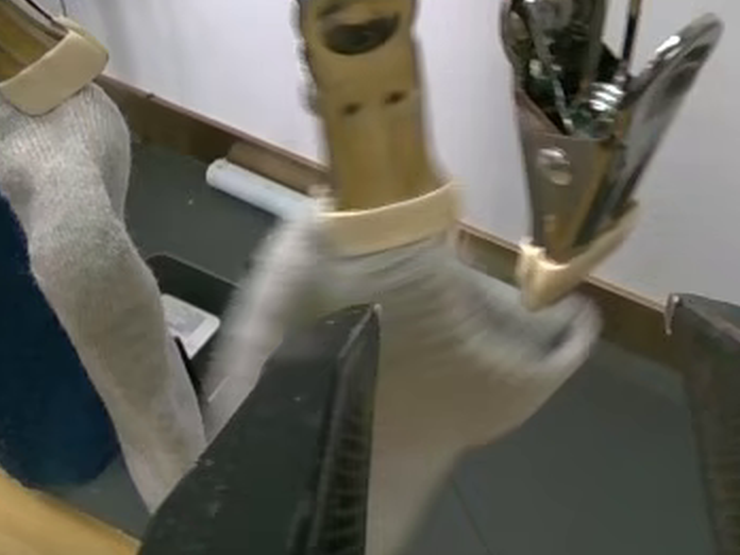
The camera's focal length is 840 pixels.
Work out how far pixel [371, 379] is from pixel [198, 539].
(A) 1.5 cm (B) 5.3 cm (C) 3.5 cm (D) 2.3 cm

C

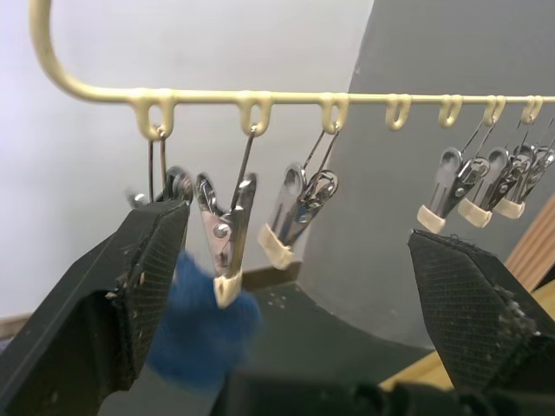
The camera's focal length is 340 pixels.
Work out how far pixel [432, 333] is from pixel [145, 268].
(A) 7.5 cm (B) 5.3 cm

A

